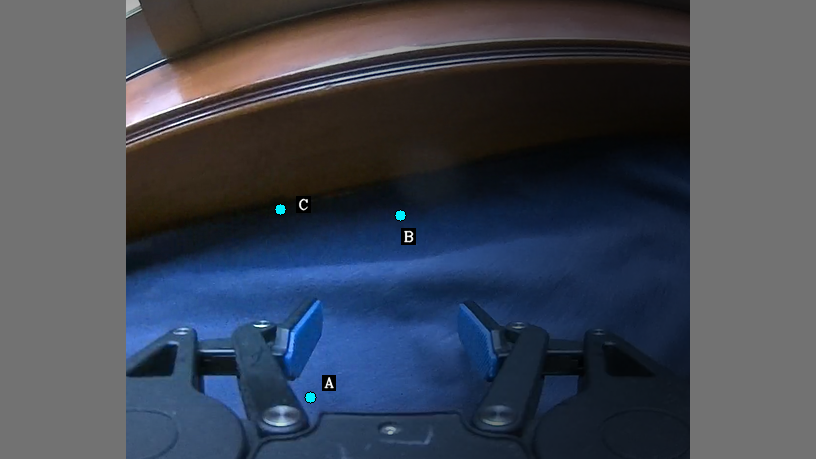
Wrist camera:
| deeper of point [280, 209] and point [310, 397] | Point [280, 209] |
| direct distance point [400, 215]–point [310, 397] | 4.0 inches |
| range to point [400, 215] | 7.6 inches |
